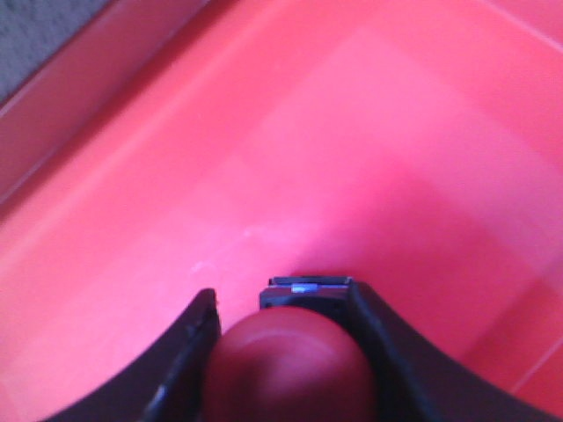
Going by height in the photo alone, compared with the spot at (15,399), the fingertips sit higher.
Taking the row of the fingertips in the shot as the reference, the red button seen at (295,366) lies below it.
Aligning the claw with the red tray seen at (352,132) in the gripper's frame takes 3 centimeters right and 3 centimeters up.
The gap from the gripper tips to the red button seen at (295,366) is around 3 centimeters.
